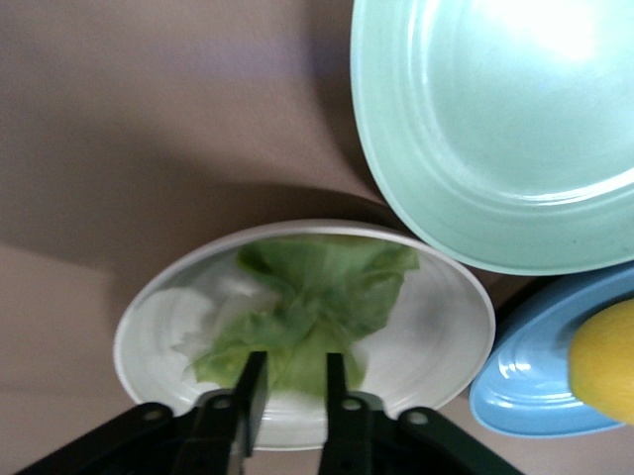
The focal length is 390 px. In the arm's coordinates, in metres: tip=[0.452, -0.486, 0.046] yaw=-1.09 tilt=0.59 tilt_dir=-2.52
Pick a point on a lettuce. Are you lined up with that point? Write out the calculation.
Lettuce: pixel (338, 284)
Going straight down, the gripper lands at: (293, 338)
Error right in the picture ≈ 0.024 m
Error up in the picture ≈ 0.022 m
Picture right, in the arm's axes = (cos(yaw), sin(yaw)) = (cos(-1.09), sin(-1.09)) = (0.462, -0.887)
Picture up, in the arm's axes = (-sin(yaw), cos(yaw)) = (0.887, 0.462)
Move = error right × picture right + error up × picture up = 0.024 × (0.462, -0.887) + 0.022 × (0.887, 0.462) = (0.031, -0.011) m
New position = tip + move = (0.452, -0.486) + (0.031, -0.011) = (0.483, -0.497) m
Distance to move = √(0.031² + (-0.011)²) = 0.033 m
Lined up (within 0.02 m)? 0.033 ≥ 0.02, so no
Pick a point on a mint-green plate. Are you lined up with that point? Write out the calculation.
Mint-green plate: pixel (493, 104)
Going straight down, the gripper lands at: (293, 338)
Error right in the picture ≈ 0.079 m
Error up in the picture ≈ 0.103 m
Picture right, in the arm's axes = (cos(yaw), sin(yaw)) = (cos(-1.09), sin(-1.09)) = (0.462, -0.887)
Picture up, in the arm's axes = (-sin(yaw), cos(yaw)) = (0.887, 0.462)
Move = error right × picture right + error up × picture up = 0.079 × (0.462, -0.887) + 0.103 × (0.887, 0.462) = (0.128, -0.022) m
New position = tip + move = (0.452, -0.486) + (0.128, -0.022) = (0.580, -0.508) m
Distance to move = √(0.128² + (-0.022)²) = 0.130 m
Lined up (within 0.02 m)? 0.130 ≥ 0.02, so no
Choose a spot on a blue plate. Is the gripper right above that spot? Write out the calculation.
Blue plate: pixel (520, 396)
Going straight down, the gripper lands at: (293, 338)
Error right in the picture ≈ 0.160 m
Error up in the picture ≈ -0.114 m
Picture right, in the arm's axes = (cos(yaw), sin(yaw)) = (cos(-1.09), sin(-1.09)) = (0.462, -0.887)
Picture up, in the arm's axes = (-sin(yaw), cos(yaw)) = (0.887, 0.462)
Move = error right × picture right + error up × picture up = 0.160 × (0.462, -0.887) + (-0.114) × (0.887, 0.462) = (-0.027, -0.195) m
New position = tip + move = (0.452, -0.486) + (-0.027, -0.195) = (0.425, -0.681) m
Distance to move = √((-0.027)² + (-0.195)²) = 0.197 m
Lined up (within 0.02 m)? 0.197 ≥ 0.02, so no
